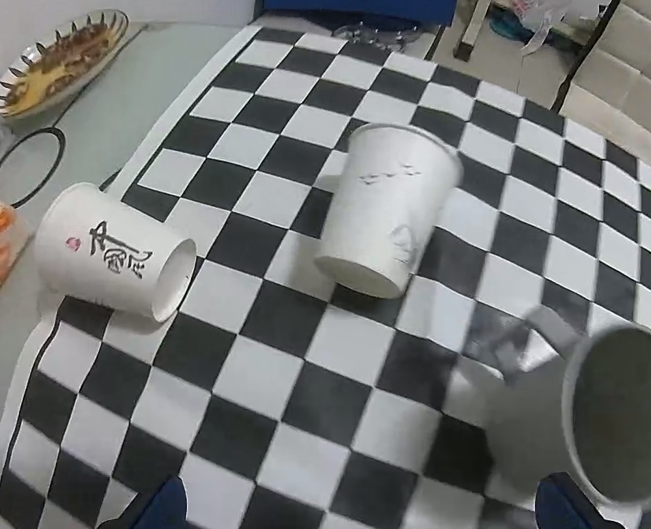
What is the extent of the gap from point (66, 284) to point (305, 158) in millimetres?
193

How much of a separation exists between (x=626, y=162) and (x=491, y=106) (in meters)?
0.151

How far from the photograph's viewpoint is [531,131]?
1.128 ft

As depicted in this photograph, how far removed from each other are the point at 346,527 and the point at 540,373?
0.141 meters

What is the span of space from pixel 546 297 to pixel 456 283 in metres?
0.070

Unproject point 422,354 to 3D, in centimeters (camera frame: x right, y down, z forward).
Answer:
(6.0, 5.5, 25.4)

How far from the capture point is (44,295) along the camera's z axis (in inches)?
10.77

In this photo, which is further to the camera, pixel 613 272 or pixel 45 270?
pixel 613 272

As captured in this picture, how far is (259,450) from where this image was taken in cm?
22.8

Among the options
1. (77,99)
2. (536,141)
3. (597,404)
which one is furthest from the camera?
(77,99)

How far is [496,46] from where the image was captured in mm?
1601

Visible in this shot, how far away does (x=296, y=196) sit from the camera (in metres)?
0.304

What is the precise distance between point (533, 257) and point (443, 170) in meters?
0.104

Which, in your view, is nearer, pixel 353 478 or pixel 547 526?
pixel 547 526

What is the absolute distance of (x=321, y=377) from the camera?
24.7cm

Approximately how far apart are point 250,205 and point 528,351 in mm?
215

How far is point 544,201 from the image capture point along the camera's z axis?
0.309 m

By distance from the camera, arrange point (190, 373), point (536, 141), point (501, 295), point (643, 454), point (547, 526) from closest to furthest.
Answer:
point (547, 526), point (643, 454), point (190, 373), point (501, 295), point (536, 141)

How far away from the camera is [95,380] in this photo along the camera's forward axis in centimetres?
24.6

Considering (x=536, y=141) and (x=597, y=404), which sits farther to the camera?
(x=536, y=141)

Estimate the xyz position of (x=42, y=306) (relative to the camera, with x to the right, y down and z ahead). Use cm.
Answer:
(-21.7, 1.9, 27.0)

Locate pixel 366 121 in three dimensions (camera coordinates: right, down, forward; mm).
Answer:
(31, -121, 338)

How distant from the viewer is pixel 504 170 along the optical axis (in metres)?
0.320
